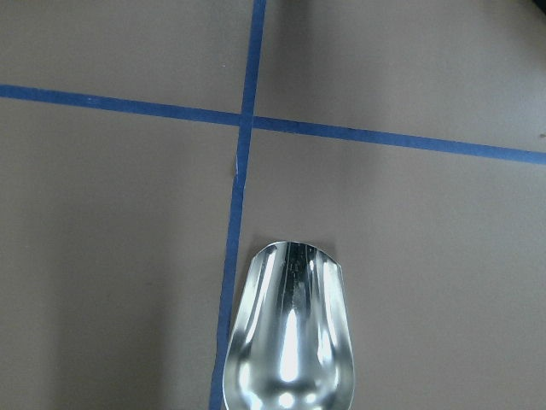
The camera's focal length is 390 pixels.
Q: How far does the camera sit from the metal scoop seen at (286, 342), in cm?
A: 30.9 centimeters
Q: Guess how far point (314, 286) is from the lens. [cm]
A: 31.8 centimeters
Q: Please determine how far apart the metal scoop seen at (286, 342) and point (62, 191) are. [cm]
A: 21.2 centimeters
